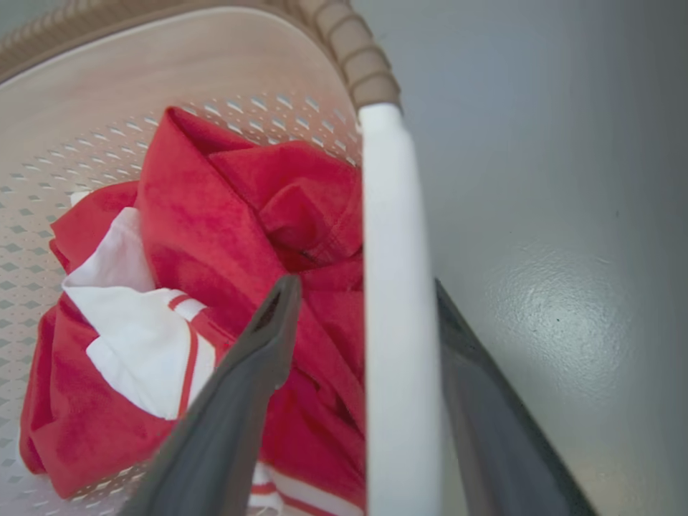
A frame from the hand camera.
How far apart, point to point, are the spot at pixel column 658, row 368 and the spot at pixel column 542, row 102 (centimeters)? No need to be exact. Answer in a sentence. The Euclidean distance from the spot at pixel column 658, row 368 to the spot at pixel column 542, row 102 measures 15 centimeters.
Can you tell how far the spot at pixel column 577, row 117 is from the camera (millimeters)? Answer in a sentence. The spot at pixel column 577, row 117 is at a depth of 185 millimeters.
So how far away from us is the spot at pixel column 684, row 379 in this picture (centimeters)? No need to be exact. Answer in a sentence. In this image, the depth of the spot at pixel column 684, row 379 is roughly 15 centimeters.
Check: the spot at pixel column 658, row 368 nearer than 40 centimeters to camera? Yes
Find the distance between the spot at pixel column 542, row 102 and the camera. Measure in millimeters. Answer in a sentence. The distance between the lens and the spot at pixel column 542, row 102 is 193 millimeters.
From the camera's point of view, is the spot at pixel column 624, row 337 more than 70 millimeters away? Yes
